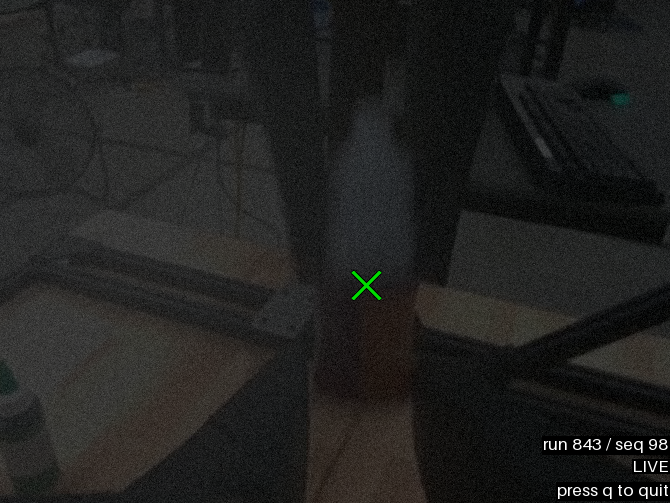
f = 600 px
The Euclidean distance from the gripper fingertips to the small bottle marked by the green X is 0.9 in.
